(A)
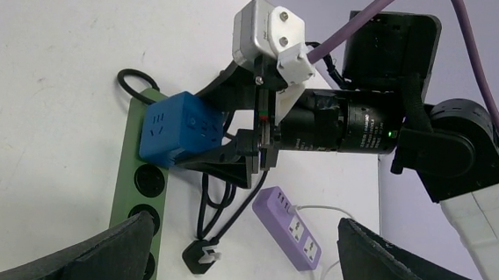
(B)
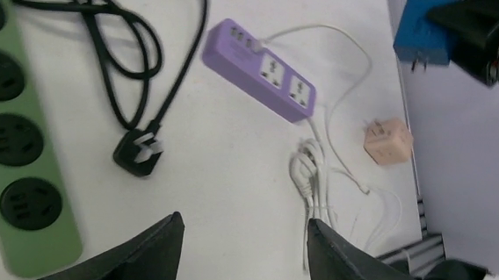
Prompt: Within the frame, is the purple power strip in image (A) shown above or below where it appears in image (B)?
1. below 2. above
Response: 1. below

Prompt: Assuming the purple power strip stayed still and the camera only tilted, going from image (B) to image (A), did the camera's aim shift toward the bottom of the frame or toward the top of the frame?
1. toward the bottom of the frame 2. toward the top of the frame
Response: 2. toward the top of the frame

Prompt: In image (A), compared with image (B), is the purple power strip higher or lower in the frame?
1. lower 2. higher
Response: 1. lower

